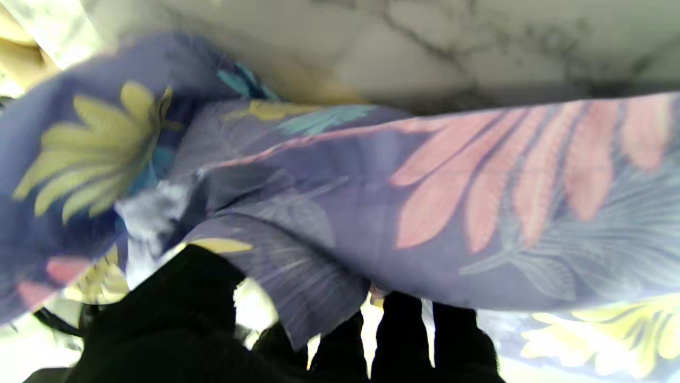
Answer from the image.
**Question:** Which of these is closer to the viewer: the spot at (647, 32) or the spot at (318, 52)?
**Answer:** the spot at (647, 32)

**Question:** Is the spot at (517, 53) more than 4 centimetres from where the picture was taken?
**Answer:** yes

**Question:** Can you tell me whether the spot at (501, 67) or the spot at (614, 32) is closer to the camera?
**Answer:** the spot at (614, 32)

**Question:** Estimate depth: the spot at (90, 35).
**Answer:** around 21.7 centimetres

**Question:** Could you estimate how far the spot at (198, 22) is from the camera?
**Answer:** around 15.2 centimetres

